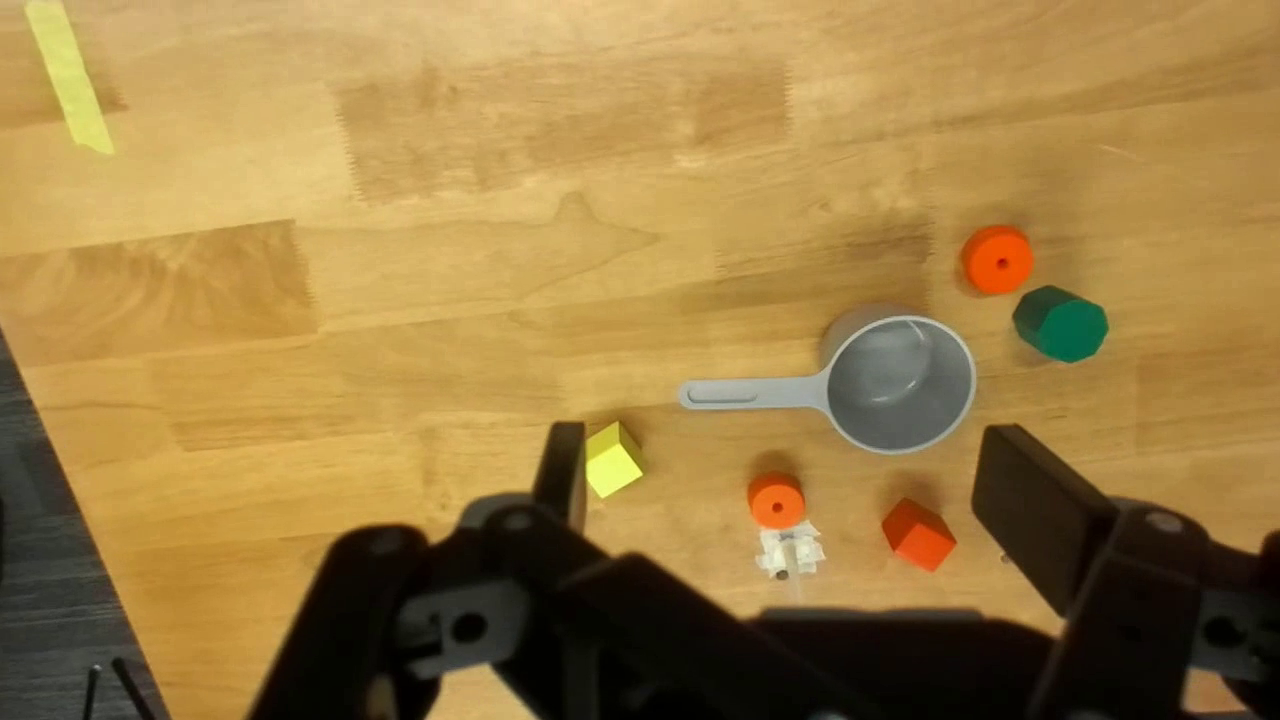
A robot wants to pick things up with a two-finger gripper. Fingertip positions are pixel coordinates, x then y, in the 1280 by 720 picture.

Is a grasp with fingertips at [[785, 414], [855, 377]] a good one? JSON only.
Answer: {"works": true}

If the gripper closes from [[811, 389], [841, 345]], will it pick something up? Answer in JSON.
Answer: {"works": false, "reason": "too_narrow"}

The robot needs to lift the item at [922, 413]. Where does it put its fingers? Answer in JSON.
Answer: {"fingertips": [[804, 438], [854, 365]]}

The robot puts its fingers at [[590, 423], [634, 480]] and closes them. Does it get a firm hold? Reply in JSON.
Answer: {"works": true}

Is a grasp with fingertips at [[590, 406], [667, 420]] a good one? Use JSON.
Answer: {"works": false, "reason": "slips"}

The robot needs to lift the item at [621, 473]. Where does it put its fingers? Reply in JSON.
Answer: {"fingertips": [[583, 445], [658, 460]]}

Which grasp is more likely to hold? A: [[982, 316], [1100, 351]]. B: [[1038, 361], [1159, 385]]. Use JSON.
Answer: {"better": "A", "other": "finger_hits_object"}

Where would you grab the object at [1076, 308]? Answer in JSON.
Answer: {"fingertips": [[1019, 357], [1082, 275]]}

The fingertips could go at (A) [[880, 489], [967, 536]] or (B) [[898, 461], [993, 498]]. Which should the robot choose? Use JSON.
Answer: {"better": "A", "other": "misses"}

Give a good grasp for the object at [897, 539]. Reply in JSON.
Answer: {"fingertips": [[898, 561], [941, 494]]}

